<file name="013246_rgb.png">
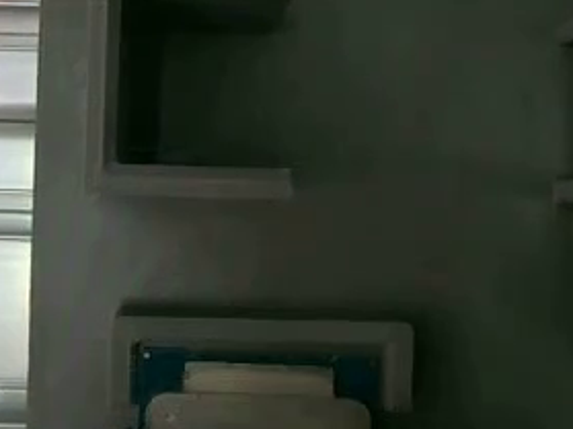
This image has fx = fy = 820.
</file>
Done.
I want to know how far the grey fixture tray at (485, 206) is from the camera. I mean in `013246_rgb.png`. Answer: The grey fixture tray at (485, 206) sits 6.8 inches from the camera.
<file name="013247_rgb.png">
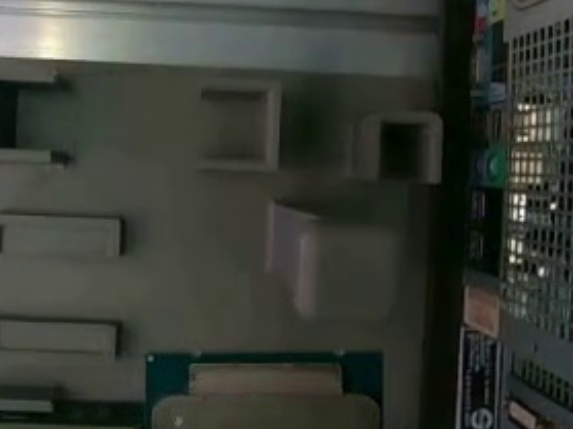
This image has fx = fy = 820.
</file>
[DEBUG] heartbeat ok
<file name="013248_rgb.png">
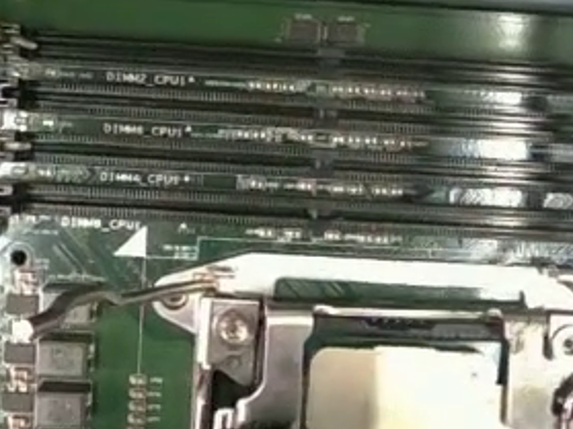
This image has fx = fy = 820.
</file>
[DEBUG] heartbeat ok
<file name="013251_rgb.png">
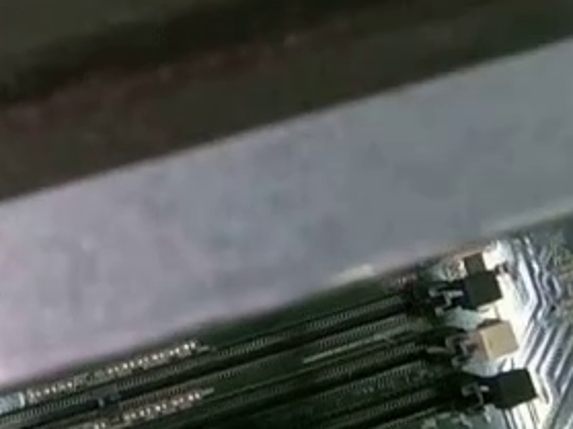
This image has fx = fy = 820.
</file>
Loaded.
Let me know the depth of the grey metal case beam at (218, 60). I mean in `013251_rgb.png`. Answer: From the lens, the grey metal case beam at (218, 60) is about 1.2 inches away.
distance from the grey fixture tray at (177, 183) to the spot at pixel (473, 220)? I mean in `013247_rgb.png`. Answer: The straight-line distance between the grey fixture tray at (177, 183) and the spot at pixel (473, 220) is 5.2 inches.
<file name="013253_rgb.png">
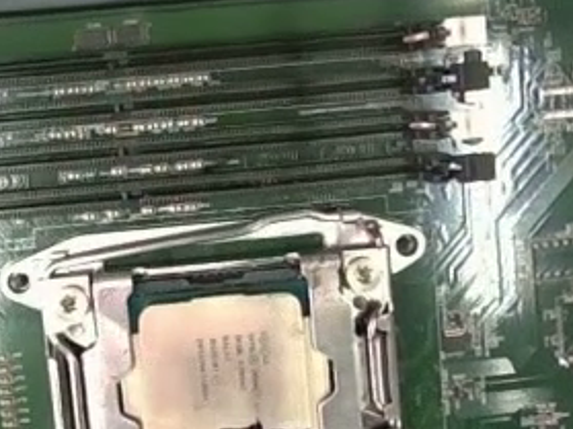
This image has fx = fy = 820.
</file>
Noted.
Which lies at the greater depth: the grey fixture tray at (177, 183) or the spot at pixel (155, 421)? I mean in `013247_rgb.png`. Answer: Of the grey fixture tray at (177, 183) and the spot at pixel (155, 421), the one with the larger depth is the grey fixture tray at (177, 183).
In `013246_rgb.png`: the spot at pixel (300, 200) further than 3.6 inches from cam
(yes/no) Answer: Yes.
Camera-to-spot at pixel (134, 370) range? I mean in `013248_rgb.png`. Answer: The camera sees the spot at pixel (134, 370) at a depth of 6.8 inches.
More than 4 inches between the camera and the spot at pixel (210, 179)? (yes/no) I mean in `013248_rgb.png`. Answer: Yes.
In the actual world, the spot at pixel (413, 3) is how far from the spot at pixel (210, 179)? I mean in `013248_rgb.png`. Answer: Going straight from the spot at pixel (413, 3) to the spot at pixel (210, 179) covers 2.2 inches.
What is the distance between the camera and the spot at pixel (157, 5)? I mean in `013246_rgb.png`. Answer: Looking through the camera, the spot at pixel (157, 5) is about 5.5 inches away.
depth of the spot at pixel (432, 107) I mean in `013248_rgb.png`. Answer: The camera is separated from the spot at pixel (432, 107) by 6.8 inches.
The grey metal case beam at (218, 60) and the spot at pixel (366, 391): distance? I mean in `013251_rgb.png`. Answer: The spot at pixel (366, 391) lies at a distance from the grey metal case beam at (218, 60) of about 6.2 inches.
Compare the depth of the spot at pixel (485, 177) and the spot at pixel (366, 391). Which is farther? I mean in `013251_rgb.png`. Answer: Ranking the spot at pixel (485, 177) and the spot at pixel (366, 391) by depth, the farther comes out as the spot at pixel (366, 391).
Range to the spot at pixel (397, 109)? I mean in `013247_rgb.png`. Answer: The spot at pixel (397, 109) lies at roughly 15.0 inches from the camera.
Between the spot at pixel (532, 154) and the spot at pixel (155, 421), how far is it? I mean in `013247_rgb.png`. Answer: distance from the spot at pixel (155, 421) to the spot at pixel (532, 154) is roughly 8.3 inches
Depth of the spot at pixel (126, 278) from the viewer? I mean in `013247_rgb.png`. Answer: Measured from the camera, the spot at pixel (126, 278) is 14.4 inches away.
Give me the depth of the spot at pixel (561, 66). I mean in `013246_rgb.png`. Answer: Measured from the camera, the spot at pixel (561, 66) is 6.8 inches away.
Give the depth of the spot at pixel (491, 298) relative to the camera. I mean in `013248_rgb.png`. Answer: Measured from the camera, the spot at pixel (491, 298) is 6.9 inches away.
